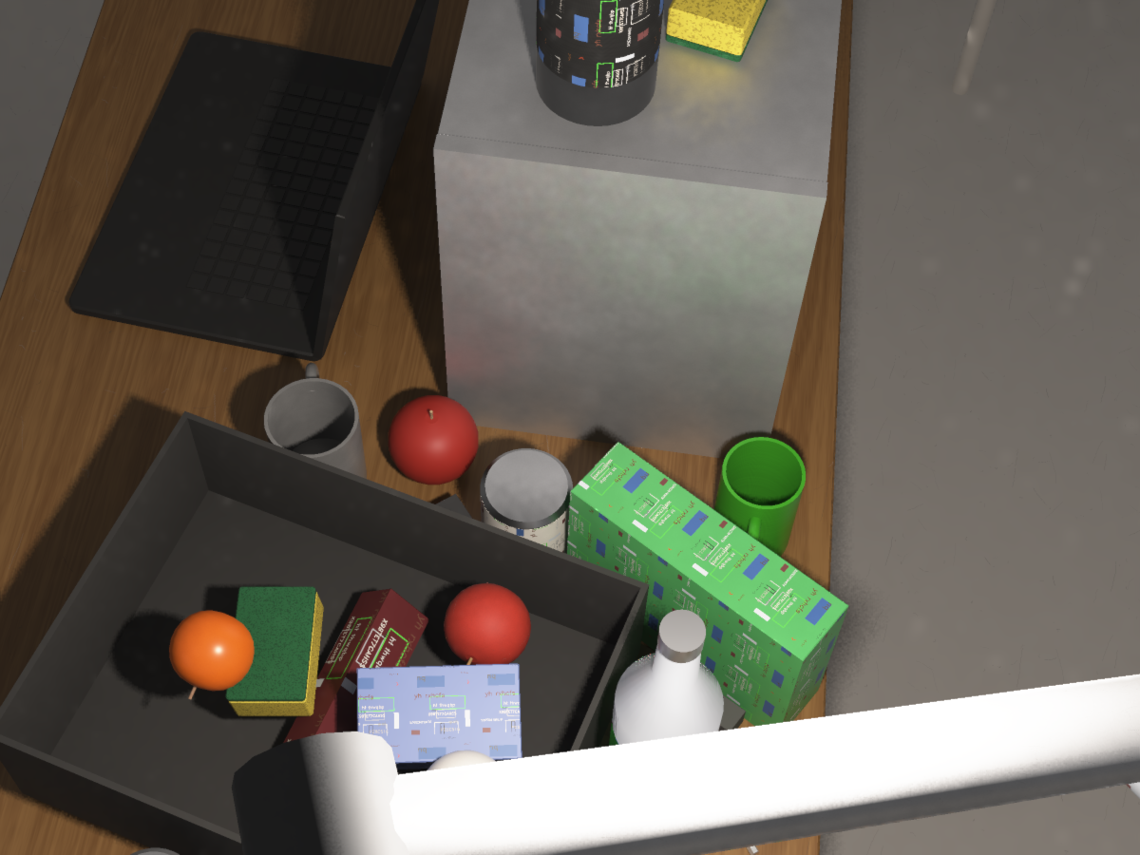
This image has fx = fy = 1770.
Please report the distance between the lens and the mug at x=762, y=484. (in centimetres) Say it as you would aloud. One hundred fifty-one centimetres.
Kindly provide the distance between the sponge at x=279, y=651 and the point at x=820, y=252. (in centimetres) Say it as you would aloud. Sixty-six centimetres.
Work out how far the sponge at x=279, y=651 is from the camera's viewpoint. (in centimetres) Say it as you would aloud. One hundred thirty-six centimetres.
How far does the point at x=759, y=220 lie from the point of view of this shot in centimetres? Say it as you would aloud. One hundred twenty-seven centimetres.
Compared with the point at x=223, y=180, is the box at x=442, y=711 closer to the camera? Yes.
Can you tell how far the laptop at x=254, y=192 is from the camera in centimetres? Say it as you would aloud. One hundred sixty-eight centimetres.
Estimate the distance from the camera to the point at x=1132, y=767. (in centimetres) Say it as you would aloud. Seventy-nine centimetres.
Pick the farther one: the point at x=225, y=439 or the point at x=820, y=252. The point at x=820, y=252.
